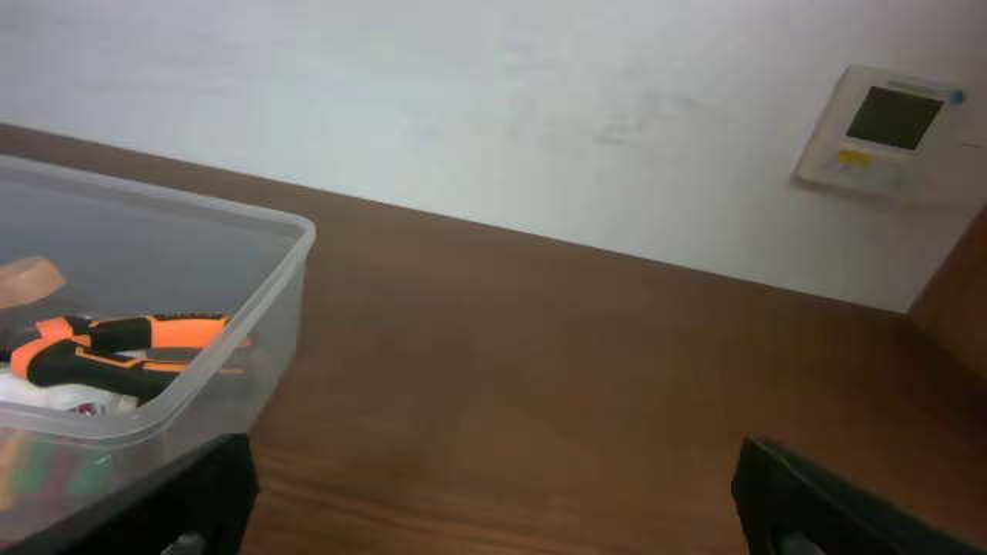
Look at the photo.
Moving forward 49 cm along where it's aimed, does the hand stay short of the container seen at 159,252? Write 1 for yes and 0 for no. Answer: 0
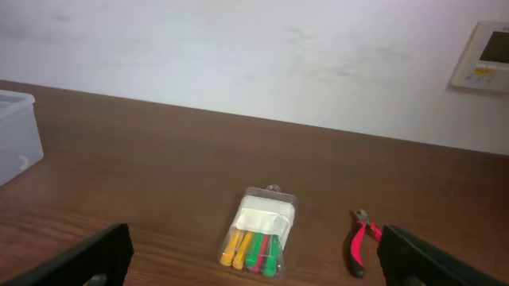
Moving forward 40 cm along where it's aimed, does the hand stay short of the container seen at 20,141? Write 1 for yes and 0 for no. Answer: 0
